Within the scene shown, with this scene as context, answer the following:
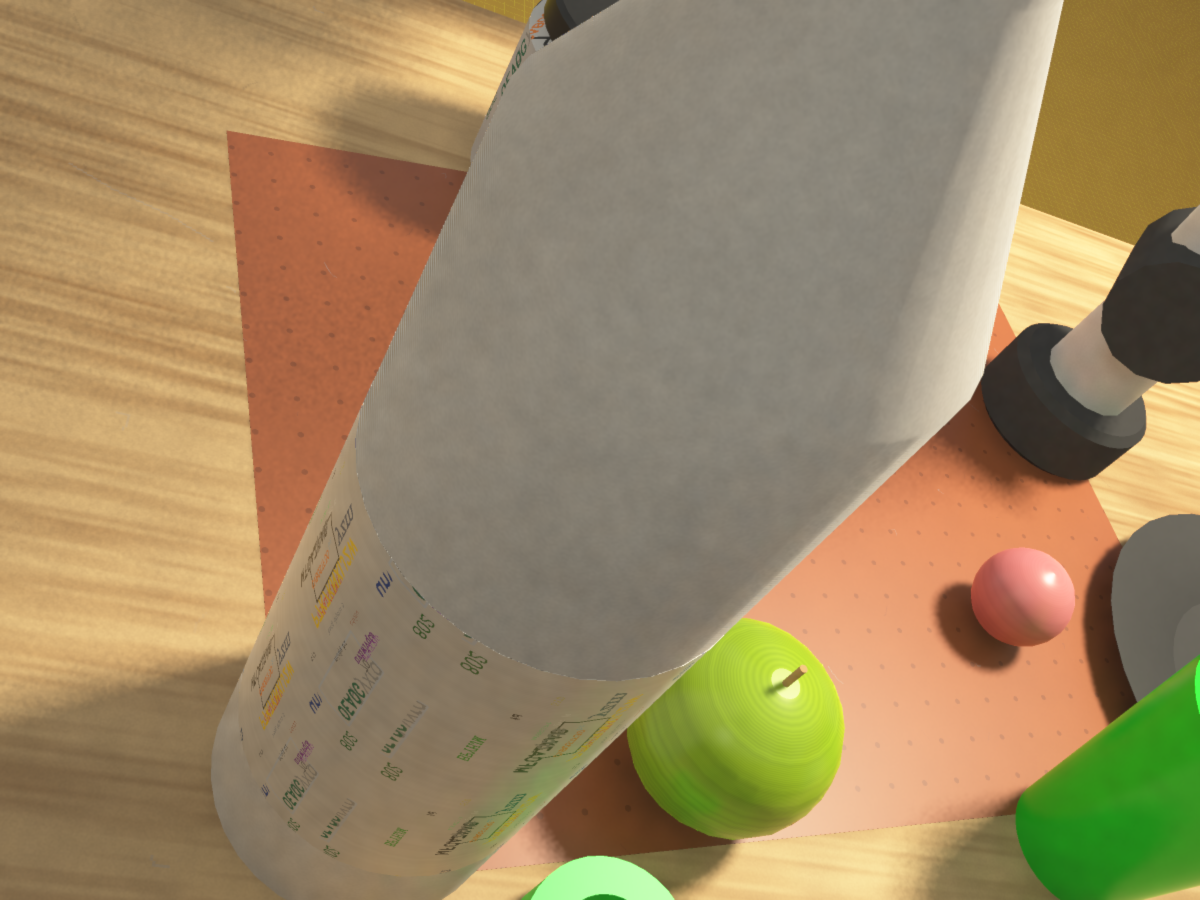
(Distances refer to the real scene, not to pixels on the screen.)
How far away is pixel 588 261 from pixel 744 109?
1.11 inches

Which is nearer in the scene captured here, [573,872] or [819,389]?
[819,389]

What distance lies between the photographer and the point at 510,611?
21.1 cm

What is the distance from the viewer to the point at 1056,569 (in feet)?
1.588

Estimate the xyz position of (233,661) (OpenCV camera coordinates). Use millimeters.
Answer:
(-109, 63, 364)

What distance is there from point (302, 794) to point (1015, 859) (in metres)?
0.277

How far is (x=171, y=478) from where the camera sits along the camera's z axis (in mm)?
391

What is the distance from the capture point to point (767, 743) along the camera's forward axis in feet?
1.163

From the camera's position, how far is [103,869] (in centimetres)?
31.7

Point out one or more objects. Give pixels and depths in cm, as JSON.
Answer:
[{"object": "ball", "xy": [1023, 597], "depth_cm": 47.8}]

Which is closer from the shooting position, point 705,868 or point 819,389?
point 819,389

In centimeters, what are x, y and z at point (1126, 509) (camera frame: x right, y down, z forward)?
(25.6, 2.9, 59.7)

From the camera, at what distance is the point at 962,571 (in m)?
0.521

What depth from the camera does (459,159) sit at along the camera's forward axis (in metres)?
0.540

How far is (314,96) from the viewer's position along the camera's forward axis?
1.721 feet

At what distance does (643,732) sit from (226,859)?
123 millimetres

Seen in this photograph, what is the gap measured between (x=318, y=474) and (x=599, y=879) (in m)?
0.162

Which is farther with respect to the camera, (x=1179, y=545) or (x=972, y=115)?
(x=1179, y=545)
